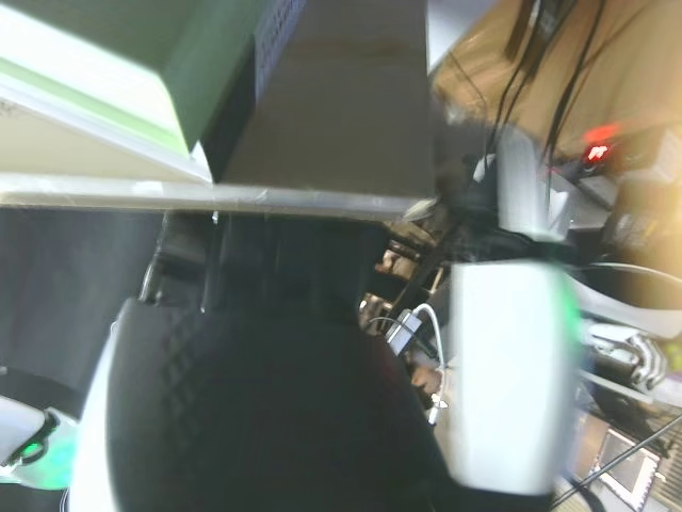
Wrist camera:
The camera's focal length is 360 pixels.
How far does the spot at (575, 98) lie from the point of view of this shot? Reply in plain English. It's roughly 44.4 cm from the lens.
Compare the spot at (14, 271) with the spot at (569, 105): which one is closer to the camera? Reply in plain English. The spot at (569, 105) is nearer the lens.
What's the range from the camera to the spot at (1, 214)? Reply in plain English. It's roughly 52.5 cm from the lens.
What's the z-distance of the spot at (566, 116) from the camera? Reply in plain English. It's roughly 45.2 cm from the lens.
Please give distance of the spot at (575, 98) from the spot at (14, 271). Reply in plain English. I'd say 86.9 cm.
